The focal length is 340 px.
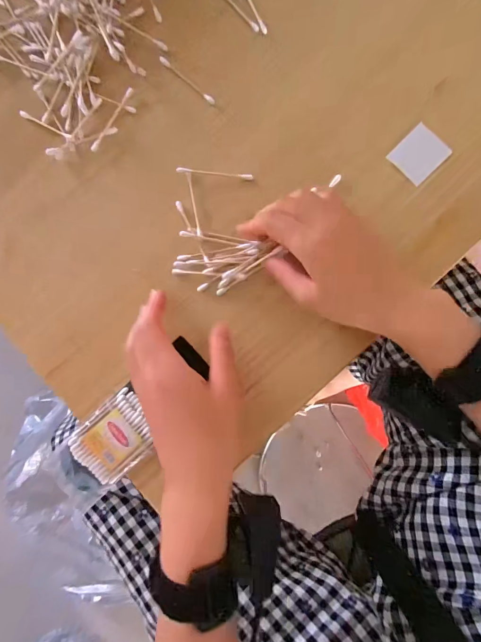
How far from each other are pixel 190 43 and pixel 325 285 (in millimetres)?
276

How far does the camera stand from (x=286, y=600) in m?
0.321

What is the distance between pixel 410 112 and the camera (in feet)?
1.015

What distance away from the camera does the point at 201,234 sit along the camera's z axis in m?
0.317

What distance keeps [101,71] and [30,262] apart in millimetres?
201

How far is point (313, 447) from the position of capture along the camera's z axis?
0.840 m

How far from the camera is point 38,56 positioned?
0.332 m

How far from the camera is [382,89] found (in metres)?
0.311

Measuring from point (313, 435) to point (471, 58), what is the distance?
74.9cm

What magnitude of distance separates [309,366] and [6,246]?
336 millimetres

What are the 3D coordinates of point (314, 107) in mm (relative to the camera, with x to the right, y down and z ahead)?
(69, -199, 317)

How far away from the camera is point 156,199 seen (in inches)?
13.31

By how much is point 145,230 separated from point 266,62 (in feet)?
0.646

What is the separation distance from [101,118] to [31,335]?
0.752 feet

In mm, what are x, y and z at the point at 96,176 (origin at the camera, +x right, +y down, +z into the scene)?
(-147, -147, 346)

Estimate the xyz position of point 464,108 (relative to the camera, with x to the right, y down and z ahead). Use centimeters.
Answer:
(20.6, -19.5, 31.2)

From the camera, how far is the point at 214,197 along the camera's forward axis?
32.2 cm

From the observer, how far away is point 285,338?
1.056ft
